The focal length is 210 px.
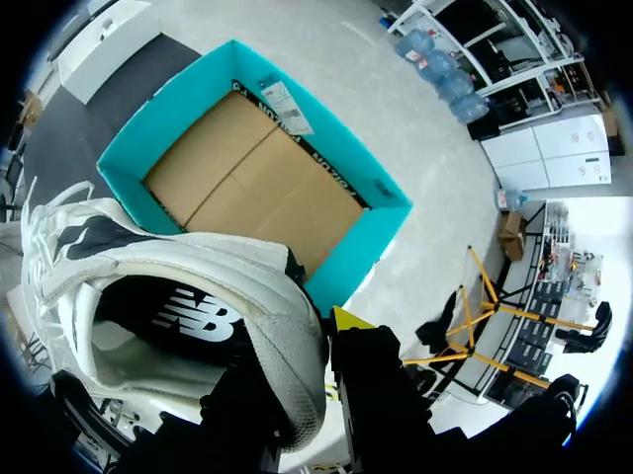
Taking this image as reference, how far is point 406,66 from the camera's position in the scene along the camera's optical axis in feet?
4.81

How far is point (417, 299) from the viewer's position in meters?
1.49

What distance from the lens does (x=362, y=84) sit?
51.53 inches

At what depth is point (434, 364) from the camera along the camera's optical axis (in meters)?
1.61

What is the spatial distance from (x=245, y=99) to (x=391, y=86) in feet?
5.35

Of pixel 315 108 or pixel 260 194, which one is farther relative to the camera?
pixel 260 194

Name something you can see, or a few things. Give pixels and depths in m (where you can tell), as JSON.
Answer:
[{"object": "shoe", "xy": [187, 286]}, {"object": "teal shoebox", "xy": [368, 247], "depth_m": 0.321}, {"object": "paper tag", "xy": [286, 104], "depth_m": 0.295}]

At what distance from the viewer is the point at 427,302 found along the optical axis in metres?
1.53

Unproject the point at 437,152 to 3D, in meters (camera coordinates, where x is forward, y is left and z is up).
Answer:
(1.545, -1.059, 0.715)

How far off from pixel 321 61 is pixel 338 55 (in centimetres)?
19.9

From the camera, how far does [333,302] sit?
283 millimetres

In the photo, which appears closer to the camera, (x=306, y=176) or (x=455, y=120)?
(x=306, y=176)

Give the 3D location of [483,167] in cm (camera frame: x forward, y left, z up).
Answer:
(181.2, -194.2, 77.4)

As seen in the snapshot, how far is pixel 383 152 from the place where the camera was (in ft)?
4.45

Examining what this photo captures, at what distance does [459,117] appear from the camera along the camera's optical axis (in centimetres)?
161.0

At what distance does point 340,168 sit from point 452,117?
2.21m

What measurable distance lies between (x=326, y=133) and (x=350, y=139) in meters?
0.05
